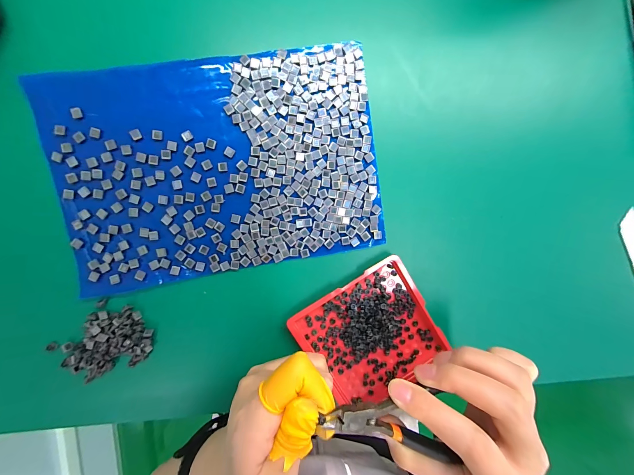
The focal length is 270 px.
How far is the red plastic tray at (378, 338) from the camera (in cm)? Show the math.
Edge pixels: (302, 350), (413, 280)
Actual span: about 10.5 cm
Span in pixels = sqrt((413 - 302)^2 + (350 - 280)^2) = 131 px
Distance = focal length * actual span / span in pixels = 270 * 10.5 / 131 = 21.6 cm
